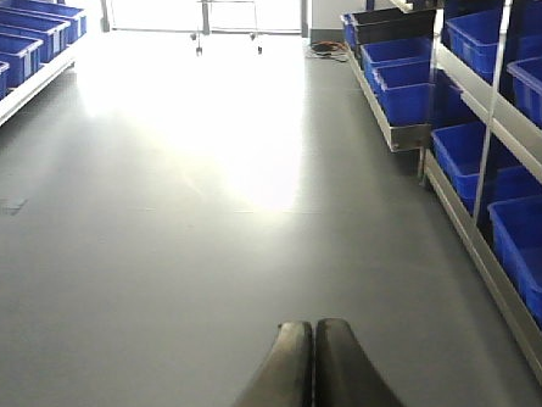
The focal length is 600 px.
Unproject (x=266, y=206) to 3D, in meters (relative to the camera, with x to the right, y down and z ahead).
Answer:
(-0.019, 0.012, 2.335)

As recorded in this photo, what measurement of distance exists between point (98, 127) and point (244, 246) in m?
1.49

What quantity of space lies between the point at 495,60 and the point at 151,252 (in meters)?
1.22

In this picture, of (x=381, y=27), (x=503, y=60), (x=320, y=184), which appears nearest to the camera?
(x=503, y=60)

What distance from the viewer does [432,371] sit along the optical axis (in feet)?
4.77

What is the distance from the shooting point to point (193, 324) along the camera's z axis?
1662 millimetres

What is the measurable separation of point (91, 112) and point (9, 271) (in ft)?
5.38

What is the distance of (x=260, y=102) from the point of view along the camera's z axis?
3.58 meters

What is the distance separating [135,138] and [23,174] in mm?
588

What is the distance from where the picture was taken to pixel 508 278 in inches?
59.84

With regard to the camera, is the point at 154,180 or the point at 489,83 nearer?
the point at 489,83

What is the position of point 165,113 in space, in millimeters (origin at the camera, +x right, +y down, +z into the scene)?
(-584, -495, 3389)

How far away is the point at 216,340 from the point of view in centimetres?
159.4

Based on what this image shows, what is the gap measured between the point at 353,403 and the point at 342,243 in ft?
6.52

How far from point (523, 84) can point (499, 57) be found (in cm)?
22.3

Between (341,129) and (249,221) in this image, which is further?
(341,129)

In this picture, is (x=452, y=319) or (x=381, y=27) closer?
(x=452, y=319)

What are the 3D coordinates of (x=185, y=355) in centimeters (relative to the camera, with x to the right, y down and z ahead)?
(-21.6, 38.8, 154.7)

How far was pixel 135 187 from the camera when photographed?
8.249ft

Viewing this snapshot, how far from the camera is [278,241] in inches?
81.71

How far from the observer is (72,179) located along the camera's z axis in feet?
8.45

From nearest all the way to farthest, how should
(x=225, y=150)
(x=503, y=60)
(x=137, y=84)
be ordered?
(x=503, y=60) < (x=225, y=150) < (x=137, y=84)

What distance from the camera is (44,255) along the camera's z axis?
2.02m
